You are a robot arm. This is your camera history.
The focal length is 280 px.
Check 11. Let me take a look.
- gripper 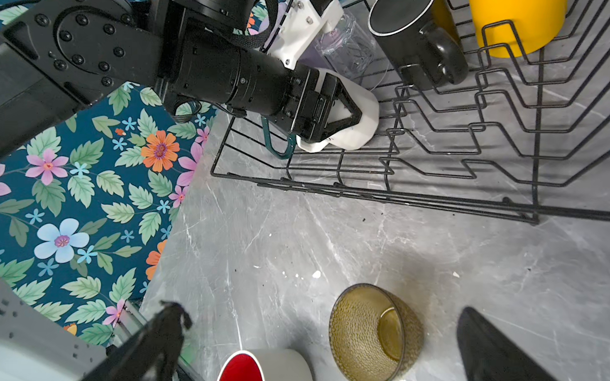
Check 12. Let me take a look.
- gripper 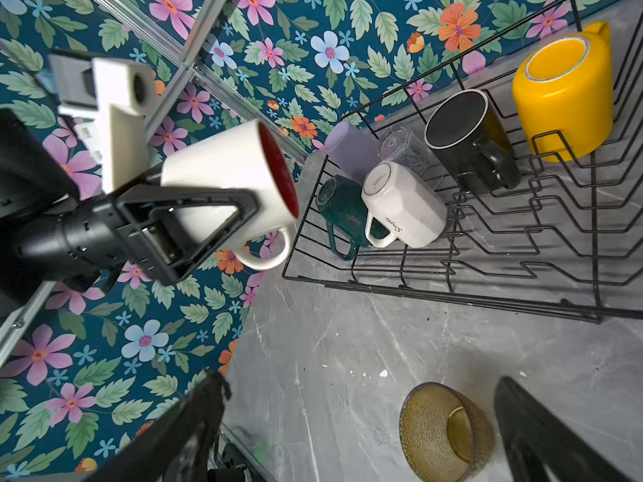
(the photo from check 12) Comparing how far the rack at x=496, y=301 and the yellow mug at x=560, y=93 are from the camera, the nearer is the yellow mug.
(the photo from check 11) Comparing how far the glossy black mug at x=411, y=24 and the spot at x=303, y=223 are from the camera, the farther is the spot at x=303, y=223.
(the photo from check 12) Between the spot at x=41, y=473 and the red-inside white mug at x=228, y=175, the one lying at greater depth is the spot at x=41, y=473.
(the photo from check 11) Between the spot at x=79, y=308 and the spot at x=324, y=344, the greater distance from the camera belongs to the spot at x=79, y=308.
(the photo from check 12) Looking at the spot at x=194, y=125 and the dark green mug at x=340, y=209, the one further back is the spot at x=194, y=125.
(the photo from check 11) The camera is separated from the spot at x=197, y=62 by 21.7 centimetres.
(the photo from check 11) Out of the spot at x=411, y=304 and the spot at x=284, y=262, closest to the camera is the spot at x=411, y=304.
